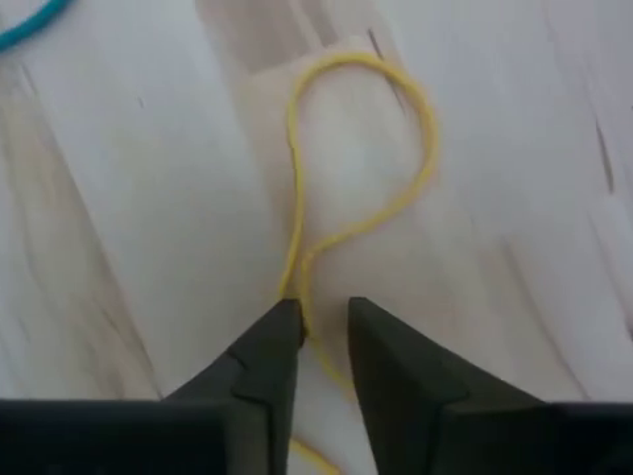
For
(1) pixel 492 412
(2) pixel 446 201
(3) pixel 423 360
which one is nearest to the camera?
(1) pixel 492 412

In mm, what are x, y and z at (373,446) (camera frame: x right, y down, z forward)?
(11, 42, 87)

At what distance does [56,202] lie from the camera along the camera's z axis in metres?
0.088

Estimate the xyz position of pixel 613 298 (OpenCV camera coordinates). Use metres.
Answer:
(0.065, 0.013, 0.098)

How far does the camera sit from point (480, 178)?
0.094 meters

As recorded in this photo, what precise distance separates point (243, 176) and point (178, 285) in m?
0.027

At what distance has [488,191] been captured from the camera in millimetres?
94

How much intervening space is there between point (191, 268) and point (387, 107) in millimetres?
54

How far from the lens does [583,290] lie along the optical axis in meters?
0.097

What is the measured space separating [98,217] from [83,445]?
0.065 metres

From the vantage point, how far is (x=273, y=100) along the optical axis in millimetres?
91

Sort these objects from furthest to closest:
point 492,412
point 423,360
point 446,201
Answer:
point 446,201 > point 423,360 > point 492,412

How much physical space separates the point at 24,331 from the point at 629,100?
0.144m

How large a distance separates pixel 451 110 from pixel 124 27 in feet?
0.237

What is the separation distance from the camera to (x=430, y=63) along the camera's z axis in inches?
3.75

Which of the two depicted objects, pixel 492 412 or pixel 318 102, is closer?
pixel 492 412

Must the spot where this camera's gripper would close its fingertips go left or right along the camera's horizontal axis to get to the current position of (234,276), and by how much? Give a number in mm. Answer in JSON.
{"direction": "left", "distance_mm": 19}

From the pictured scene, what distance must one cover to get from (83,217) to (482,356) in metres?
0.092

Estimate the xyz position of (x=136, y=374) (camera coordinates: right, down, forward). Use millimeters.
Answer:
(-40, 31, 92)

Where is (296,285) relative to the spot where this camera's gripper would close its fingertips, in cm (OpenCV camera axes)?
(-0.6, -0.9, -1.7)

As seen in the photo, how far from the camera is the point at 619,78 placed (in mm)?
100

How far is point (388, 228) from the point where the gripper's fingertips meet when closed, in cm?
3.0

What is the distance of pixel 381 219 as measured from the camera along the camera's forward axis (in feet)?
0.303

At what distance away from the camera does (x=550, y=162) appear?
9.5 centimetres

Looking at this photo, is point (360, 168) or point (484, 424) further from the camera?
point (360, 168)
